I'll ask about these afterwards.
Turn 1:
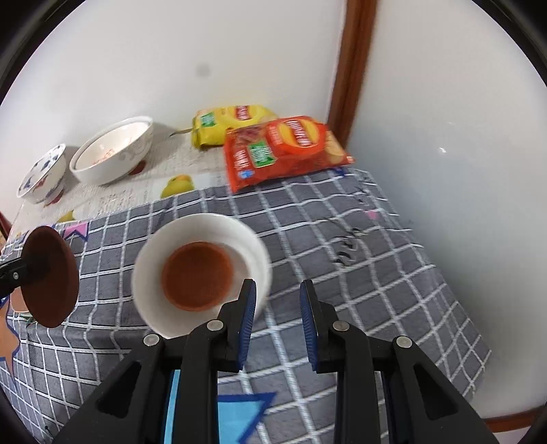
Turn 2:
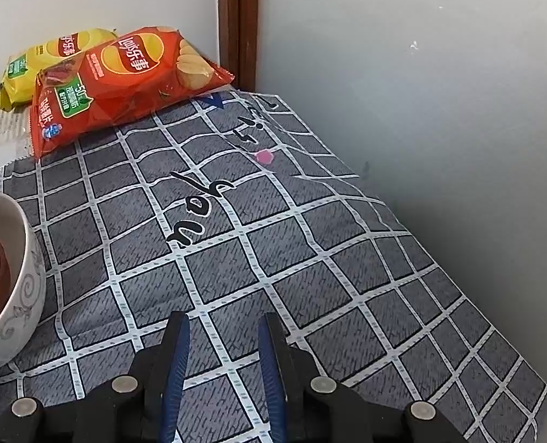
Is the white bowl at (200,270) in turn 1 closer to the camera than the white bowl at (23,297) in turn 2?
No
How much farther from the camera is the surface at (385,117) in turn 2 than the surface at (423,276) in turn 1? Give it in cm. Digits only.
11.3
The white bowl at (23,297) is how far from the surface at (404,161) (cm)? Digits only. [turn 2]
35.4
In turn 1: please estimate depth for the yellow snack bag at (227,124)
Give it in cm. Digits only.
34.8
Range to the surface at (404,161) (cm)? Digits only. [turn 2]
33.8
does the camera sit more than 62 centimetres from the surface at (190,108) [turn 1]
No
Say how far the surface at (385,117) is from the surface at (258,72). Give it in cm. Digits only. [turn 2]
28.5
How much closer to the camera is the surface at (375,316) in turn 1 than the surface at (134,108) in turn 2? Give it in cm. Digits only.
7.8
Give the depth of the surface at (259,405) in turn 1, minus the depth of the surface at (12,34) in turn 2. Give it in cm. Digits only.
-17.9
